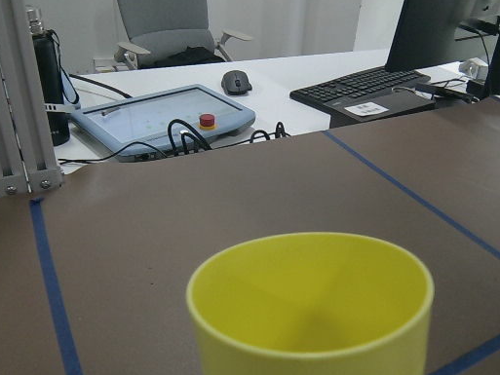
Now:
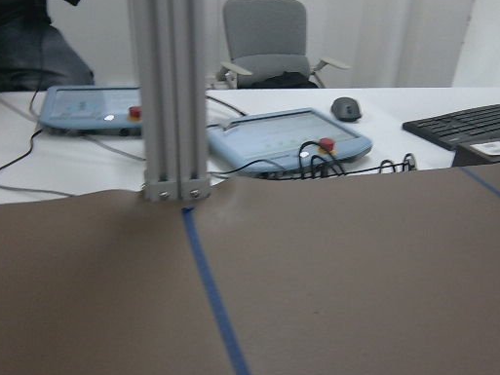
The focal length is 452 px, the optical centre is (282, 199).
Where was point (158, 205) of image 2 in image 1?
[5, 199]
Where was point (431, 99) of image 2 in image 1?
[320, 66]
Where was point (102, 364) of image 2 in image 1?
out of view
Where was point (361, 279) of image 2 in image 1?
[205, 247]
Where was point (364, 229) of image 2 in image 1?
[217, 200]
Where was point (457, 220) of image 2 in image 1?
[309, 181]
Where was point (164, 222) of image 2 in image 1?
[11, 216]
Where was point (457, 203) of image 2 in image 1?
[313, 165]
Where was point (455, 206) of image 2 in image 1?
[310, 168]
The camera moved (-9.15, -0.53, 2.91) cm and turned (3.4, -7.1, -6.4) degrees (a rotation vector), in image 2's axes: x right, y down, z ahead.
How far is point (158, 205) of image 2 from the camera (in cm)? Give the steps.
Match in image 1: (5, 199)
Lens distortion: small
Without the rotation = (5, 199) rotated by (-3.4, 7.1, 6.4) degrees = (77, 199)
Disparity in x = 77 - 158 = -81 px
Pixels from centre = 77 - 282 = -205 px
Depth = (focal length * move right - pixels from centre * move ahead) / disparity = (452 * (-9.15) - (-205) * 2.91) / (-81) = (-4135.8 - (-596.55)) / (-81) = -3539.25 / (-81) = 43.7 cm
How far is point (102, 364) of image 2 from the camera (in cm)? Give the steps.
Match in image 1: out of view, so can't triangulate
Depth ≈ 28.5 cm
